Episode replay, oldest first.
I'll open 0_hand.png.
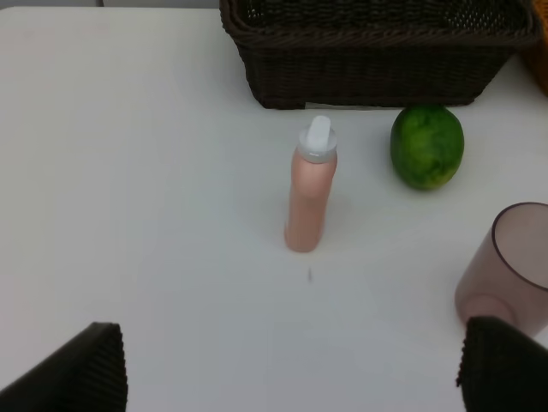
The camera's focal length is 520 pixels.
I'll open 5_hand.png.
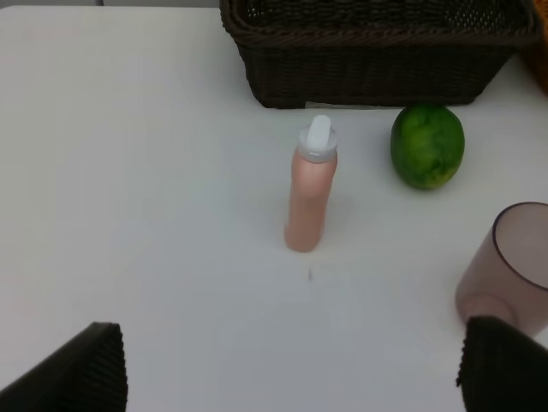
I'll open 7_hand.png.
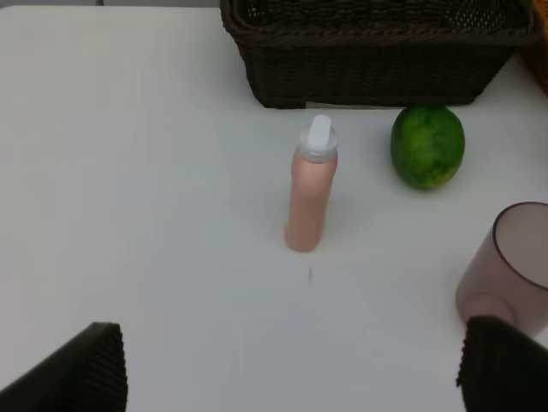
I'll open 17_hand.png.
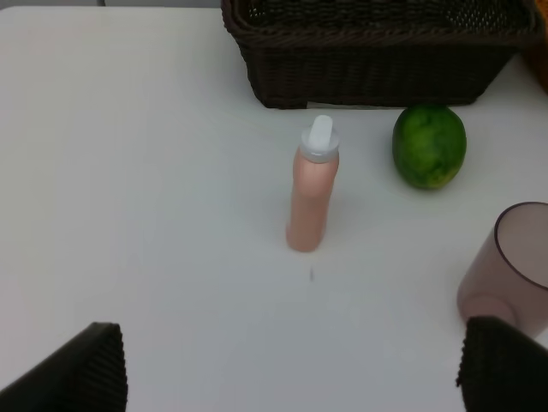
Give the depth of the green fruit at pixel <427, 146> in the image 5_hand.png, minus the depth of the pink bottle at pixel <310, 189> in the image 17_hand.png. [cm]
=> 7.4 cm
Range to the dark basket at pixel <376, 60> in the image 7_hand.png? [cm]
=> 48.0 cm
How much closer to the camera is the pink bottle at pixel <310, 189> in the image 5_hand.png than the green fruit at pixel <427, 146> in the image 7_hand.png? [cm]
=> 7.5 cm
